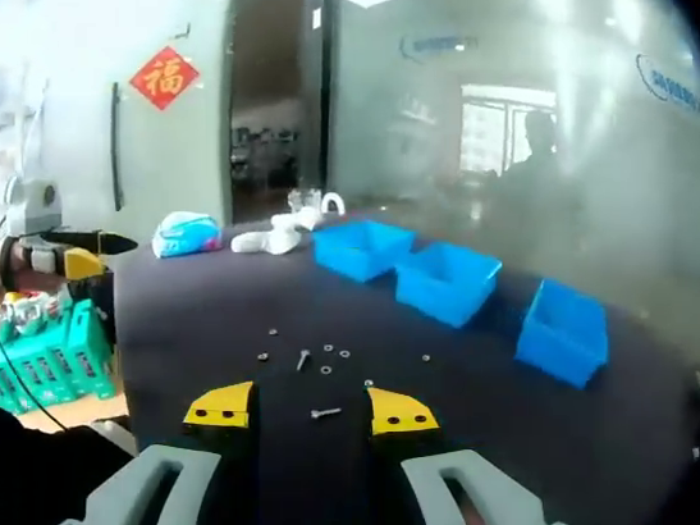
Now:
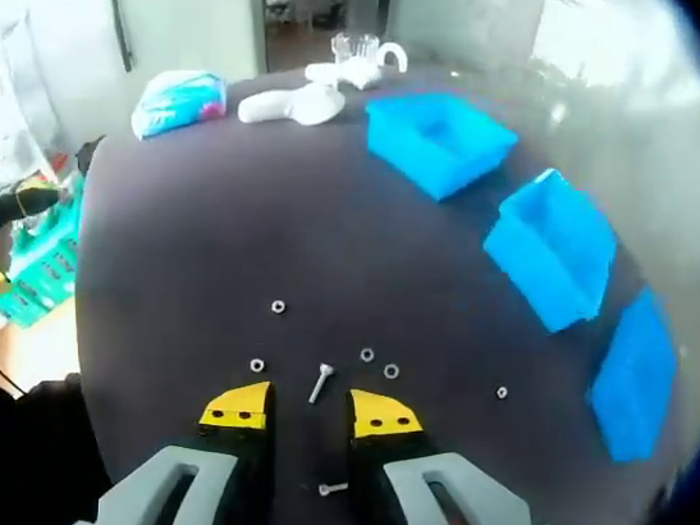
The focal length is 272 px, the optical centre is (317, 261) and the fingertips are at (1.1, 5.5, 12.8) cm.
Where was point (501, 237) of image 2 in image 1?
[403, 285]
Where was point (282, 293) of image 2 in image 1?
[264, 348]
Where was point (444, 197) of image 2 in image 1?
[368, 279]
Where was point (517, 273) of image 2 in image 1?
[422, 303]
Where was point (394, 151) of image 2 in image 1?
[333, 259]
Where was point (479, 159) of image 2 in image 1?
[387, 250]
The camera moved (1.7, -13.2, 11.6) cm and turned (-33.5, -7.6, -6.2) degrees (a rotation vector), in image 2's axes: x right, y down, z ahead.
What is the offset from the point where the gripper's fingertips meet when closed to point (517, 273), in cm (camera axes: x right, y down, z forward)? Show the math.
Match in image 1: (422, 303)
Lens distortion: large, but it mostly cancels out here
Without the rotation = (422, 303) rotated by (33.5, 7.6, 6.2) degrees = (480, 149)
Disparity in y = 149 - 273 = -124 px
Pixels from centre = 149 - 261 = -112 px
Depth = (focal length · move down - pixels from centre · move ahead) / disparity = (272 · (-13.2) - (-112) · 11.6) / (-124) = (-3590.4 - (-1299.2)) / (-124) = -2291.2 / (-124) = 18.5 cm
Right of the camera ≈ 17.0 cm
Down from the camera ≈ 1.0 cm
From the fingertips = (right, down, depth) - fingertips = (17.0, 1.0, 18.5) - (1.1, 5.5, 12.8) = (15.9, -4.5, 5.7) cm
Between the fingers? no
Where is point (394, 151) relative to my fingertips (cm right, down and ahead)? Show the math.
Match in image 1: (333, 259)
Lens distortion: too large to triangulate
Depth ≈ 25.6 cm
Right of the camera ≈ 8.0 cm
Down from the camera ≈ -11.3 cm
From the fingertips = (right, down, depth) - fingertips = (8.0, -11.3, 25.6) - (1.1, 5.5, 12.8) = (6.9, -16.8, 12.8) cm
Between the fingers? no
